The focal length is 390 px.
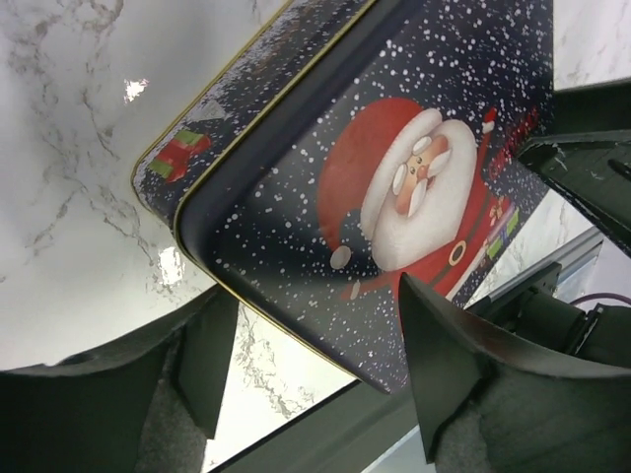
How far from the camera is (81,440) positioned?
0.057m

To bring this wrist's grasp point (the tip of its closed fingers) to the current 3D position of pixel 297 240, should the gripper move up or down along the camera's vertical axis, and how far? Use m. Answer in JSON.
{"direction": "up", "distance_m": 0.018}

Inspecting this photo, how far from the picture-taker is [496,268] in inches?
15.57

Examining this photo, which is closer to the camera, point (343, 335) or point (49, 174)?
point (49, 174)

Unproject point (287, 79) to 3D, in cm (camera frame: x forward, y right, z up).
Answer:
(11.0, -1.0, 4.5)

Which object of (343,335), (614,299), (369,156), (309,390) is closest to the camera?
(369,156)

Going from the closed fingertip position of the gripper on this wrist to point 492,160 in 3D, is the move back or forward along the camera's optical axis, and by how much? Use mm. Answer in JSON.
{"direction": "forward", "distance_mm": 23}

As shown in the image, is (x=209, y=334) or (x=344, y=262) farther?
(x=344, y=262)

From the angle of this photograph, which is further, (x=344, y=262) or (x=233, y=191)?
(x=344, y=262)

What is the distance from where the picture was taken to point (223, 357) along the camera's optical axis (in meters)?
0.125

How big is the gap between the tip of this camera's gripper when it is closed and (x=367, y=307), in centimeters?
2.3

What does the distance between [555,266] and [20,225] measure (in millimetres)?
554

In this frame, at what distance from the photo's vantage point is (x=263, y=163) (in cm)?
10.1

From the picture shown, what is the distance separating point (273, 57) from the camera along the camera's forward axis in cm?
12.6

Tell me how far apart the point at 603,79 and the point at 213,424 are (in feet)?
1.599

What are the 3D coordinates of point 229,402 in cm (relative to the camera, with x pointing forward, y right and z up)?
(21.8, -5.2, -9.3)

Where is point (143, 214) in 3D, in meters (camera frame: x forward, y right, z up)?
(0.151, -0.070, 0.009)

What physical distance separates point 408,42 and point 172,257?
0.122m

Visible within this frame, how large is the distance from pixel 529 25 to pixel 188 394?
0.176m

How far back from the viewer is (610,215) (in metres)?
0.171

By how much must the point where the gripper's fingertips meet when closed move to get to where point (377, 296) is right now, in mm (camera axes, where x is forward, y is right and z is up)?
(8, 24, -5)

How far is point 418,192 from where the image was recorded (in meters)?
0.147

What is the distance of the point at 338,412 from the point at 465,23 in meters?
0.266

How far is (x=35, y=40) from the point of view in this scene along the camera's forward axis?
11.3cm

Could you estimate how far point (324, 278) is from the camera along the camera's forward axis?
0.132 metres

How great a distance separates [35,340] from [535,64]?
0.229 m

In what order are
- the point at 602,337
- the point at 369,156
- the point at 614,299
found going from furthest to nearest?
the point at 614,299
the point at 602,337
the point at 369,156
